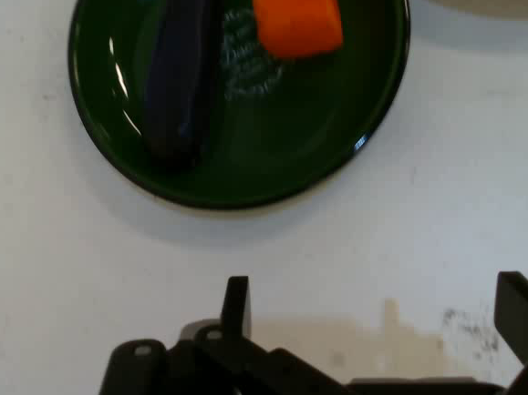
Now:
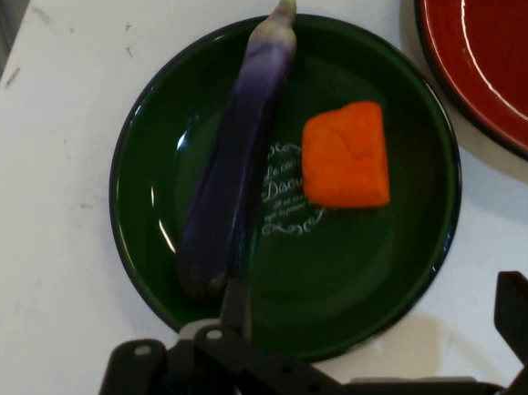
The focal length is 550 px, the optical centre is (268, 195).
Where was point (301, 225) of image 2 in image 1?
[262, 84]
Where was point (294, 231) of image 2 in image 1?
[255, 92]
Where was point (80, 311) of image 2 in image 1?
[54, 196]
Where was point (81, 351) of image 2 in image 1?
[59, 234]
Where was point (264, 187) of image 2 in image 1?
[222, 54]
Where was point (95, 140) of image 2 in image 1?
[51, 33]
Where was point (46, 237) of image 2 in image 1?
[13, 131]
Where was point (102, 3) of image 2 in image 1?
out of view
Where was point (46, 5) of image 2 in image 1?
out of view
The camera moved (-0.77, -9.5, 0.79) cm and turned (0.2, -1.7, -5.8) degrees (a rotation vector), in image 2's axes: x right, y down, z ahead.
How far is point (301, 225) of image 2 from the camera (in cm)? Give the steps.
Same point in image 1: (262, 84)
Lens distortion: small
Without the rotation = (262, 84) rotated by (-0.2, 1.7, 5.8) degrees = (289, 87)
Shift in y = 87 - 225 = -138 px
Pixels from centre = 87 - 195 = -108 px
Depth = (focal length × move down - pixels from centre × move ahead) / shift = (550 × (-9.5) - (-108) × 0.79) / (-138) = (-5225 - (-85.32)) / (-138) = -5139.68 / (-138) = 37.2 cm
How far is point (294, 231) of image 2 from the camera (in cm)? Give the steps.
Same point in image 1: (255, 92)
Lens distortion: small
Without the rotation = (255, 92) rotated by (-0.2, 1.7, 5.8) degrees = (282, 94)
Shift in y = 94 - 231 = -137 px
Pixels from centre = 94 - 195 = -101 px
Depth = (focal length × move down - pixels from centre × move ahead) / shift = (550 × (-9.5) - (-101) × 0.79) / (-137) = (-5225 - (-79.79)) / (-137) = -5145.21 / (-137) = 37.6 cm
